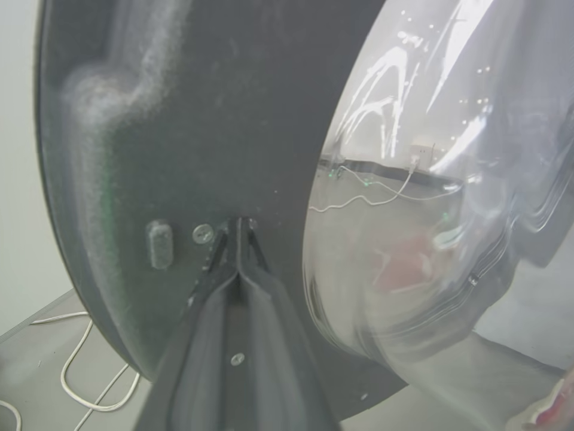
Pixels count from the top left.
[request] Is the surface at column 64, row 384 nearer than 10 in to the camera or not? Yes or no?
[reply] no
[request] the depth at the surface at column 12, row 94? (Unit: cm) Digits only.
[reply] 51.3
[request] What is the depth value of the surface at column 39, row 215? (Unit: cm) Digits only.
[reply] 62.1
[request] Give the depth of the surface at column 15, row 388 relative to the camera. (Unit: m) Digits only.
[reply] 0.591
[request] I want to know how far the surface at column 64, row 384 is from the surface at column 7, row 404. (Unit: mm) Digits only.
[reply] 126
